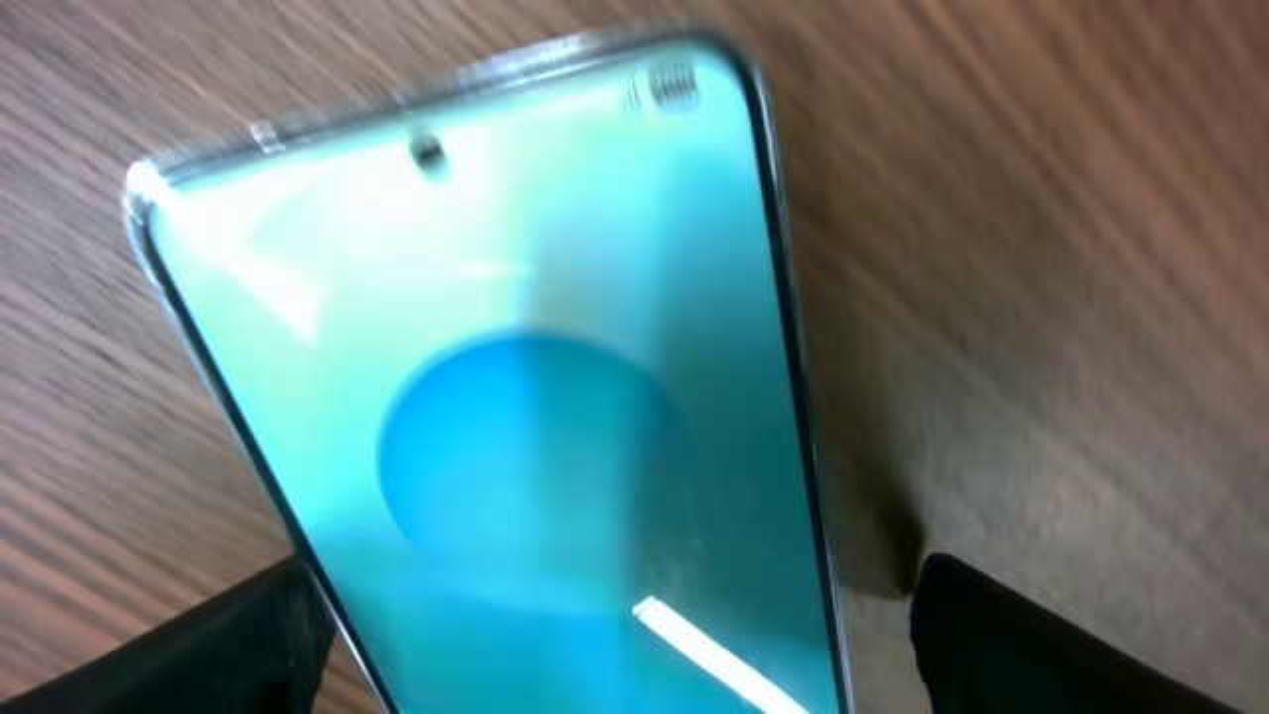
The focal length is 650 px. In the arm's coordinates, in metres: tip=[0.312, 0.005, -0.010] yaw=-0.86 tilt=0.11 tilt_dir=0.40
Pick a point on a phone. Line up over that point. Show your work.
Phone: pixel (468, 266)
Where the gripper would land: (629, 586)
Offset right in the picture ~ -0.019 m
Offset up in the picture ~ 0.048 m
Picture right, in the arm's axes = (cos(yaw), sin(yaw)) = (cos(-0.86), sin(-0.86)) = (0.652, -0.758)
Picture up, in the arm's axes = (-sin(yaw), cos(yaw)) = (0.758, 0.652)
Move = offset right * picture right + offset up * picture up = -0.019 * (0.652, -0.758) + 0.048 * (0.758, 0.652) = (0.024, 0.046) m
New position = tip + move = (0.312, 0.005) + (0.024, 0.046) = (0.336, 0.051) m
Distance to move = sqrt(0.024**2 + 0.046**2) = 0.052 m
Lined up already (within 0.02 m)? 0.052 >= 0.02, so no
